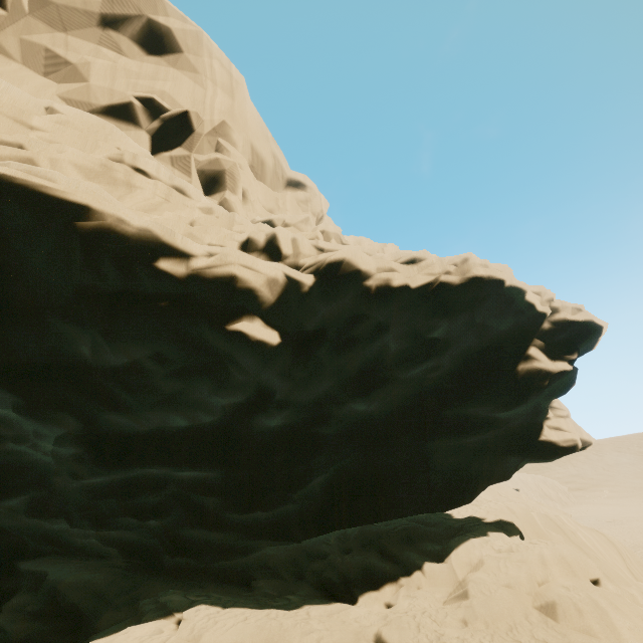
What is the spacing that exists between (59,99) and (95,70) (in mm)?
2792

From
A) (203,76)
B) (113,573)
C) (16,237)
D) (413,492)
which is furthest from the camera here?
(203,76)

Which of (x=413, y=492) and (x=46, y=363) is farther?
(x=413, y=492)

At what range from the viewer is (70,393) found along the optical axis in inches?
283

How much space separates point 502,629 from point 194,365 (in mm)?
8359

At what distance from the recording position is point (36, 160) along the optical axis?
8.36 metres

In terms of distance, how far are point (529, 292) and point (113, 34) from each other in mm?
25992

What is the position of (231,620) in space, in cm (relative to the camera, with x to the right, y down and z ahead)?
(-190, 630, 678)

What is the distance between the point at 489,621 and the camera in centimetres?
661

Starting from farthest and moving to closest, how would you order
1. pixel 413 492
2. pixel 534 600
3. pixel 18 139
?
1. pixel 413 492
2. pixel 18 139
3. pixel 534 600

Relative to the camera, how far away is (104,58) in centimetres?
1825

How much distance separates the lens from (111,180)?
9.55 metres

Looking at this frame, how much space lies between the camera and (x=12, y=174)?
5.18 meters

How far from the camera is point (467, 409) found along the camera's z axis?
11398mm

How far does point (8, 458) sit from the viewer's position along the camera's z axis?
9.02 meters

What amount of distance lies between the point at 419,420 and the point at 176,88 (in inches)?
883

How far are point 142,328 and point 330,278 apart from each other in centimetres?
426

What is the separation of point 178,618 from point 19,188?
9139 millimetres

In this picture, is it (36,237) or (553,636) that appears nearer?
(36,237)

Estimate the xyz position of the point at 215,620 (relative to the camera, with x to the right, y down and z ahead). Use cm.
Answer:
(-223, 628, 675)

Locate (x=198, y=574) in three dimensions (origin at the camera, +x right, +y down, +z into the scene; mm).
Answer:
(-4250, 8725, 11102)

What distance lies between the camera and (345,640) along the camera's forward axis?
633 centimetres

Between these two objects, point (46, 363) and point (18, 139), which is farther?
point (18, 139)
